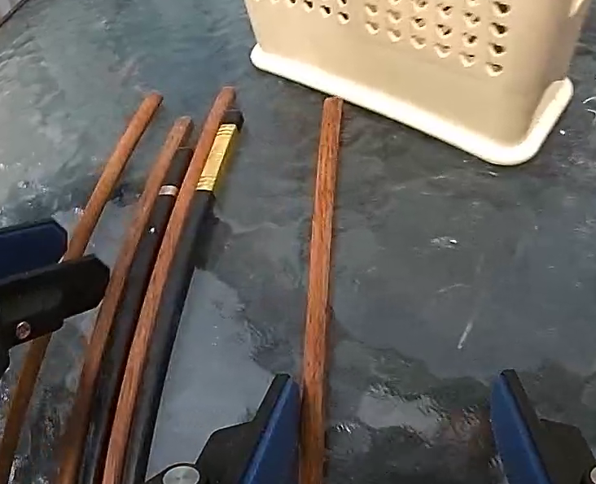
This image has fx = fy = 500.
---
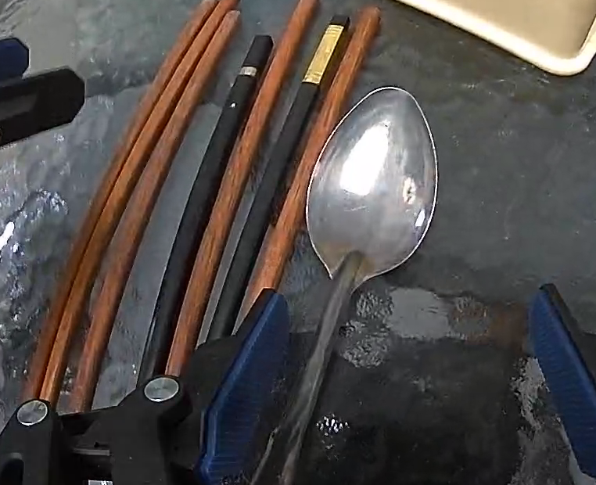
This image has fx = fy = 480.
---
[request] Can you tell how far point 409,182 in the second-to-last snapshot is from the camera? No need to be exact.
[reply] Maybe 0.17 m.
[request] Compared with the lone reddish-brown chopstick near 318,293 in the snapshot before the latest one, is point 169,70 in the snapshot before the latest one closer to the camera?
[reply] No
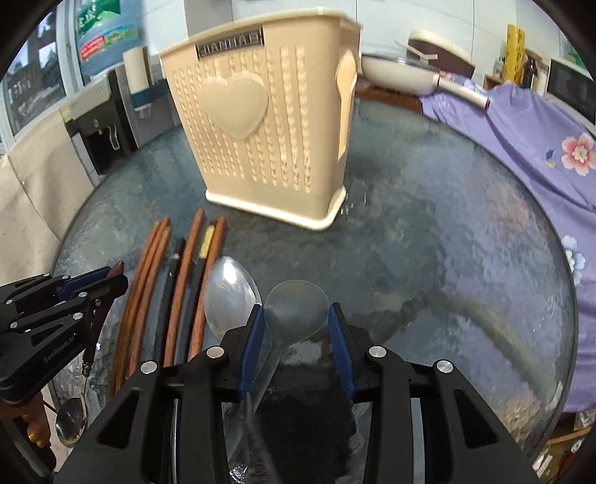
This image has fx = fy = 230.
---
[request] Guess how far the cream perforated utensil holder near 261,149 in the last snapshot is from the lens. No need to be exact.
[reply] I'd estimate 0.15 m.
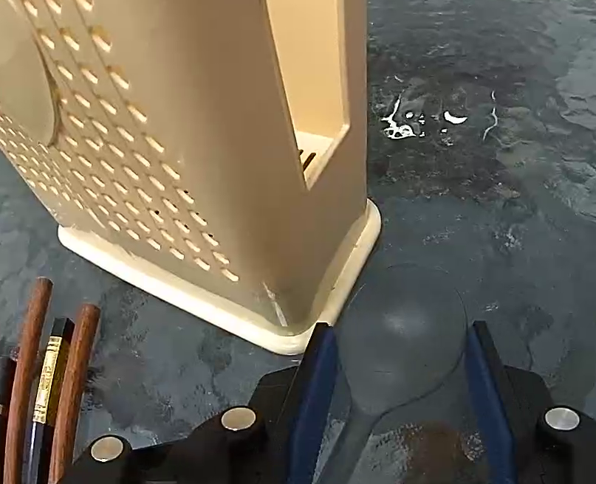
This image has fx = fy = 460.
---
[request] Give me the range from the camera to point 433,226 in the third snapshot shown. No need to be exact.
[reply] It's 0.19 m away.
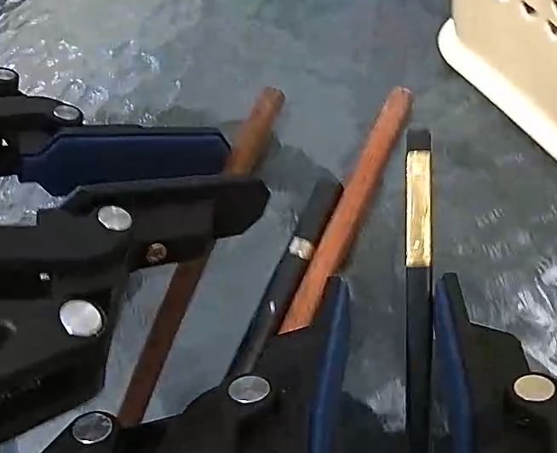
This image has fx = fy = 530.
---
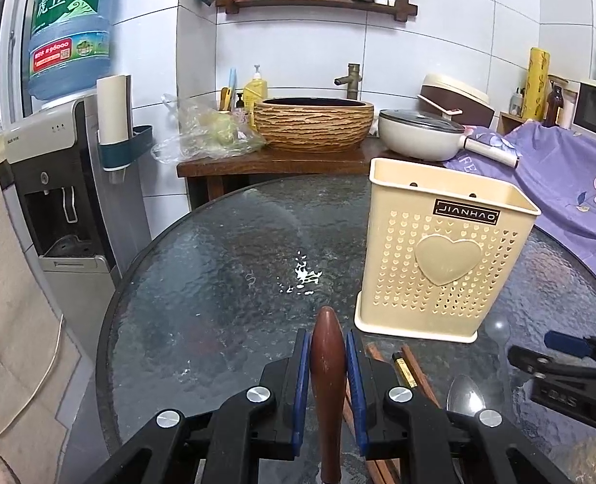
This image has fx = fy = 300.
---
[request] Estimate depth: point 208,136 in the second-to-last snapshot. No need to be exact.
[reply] Estimated at 0.14 m.
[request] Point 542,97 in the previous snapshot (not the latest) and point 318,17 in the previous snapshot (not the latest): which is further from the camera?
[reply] My answer is point 318,17 in the previous snapshot (not the latest).
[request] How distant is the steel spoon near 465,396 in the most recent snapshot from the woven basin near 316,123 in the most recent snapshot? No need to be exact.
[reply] Roughly 0.73 m.
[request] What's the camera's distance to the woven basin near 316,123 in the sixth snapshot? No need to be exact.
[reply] It's 0.76 m away.
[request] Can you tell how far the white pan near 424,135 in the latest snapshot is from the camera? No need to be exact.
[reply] Maybe 0.75 m.
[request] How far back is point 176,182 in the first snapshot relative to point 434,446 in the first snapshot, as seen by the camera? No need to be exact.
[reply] 0.06 m, approximately.
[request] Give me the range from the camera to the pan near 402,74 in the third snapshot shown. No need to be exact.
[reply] I'd say 0.48 m.
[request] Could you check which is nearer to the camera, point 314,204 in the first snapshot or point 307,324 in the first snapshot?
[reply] Point 307,324 in the first snapshot, I think.
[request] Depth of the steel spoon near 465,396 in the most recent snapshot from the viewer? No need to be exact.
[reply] Estimated at 0.21 m.
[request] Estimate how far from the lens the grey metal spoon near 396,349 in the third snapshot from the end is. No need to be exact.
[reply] 0.13 m.
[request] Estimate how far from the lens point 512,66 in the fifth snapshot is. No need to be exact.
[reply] 0.14 m.
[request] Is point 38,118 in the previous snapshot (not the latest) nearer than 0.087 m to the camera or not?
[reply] No
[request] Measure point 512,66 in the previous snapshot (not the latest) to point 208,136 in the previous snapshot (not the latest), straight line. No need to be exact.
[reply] Roughly 0.09 m in a straight line.
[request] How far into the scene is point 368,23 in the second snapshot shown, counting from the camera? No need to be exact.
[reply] That's 0.17 m.
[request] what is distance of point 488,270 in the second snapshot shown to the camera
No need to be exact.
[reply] Roughly 0.13 m from the viewpoint.
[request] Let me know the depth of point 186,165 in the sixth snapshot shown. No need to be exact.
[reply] Depth: 0.79 m.
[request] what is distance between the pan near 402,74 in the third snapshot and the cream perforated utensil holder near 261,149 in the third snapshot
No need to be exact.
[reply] Close to 0.66 m.
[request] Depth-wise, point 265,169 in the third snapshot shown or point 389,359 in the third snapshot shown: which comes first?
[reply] Point 389,359 in the third snapshot shown, by the look of it.
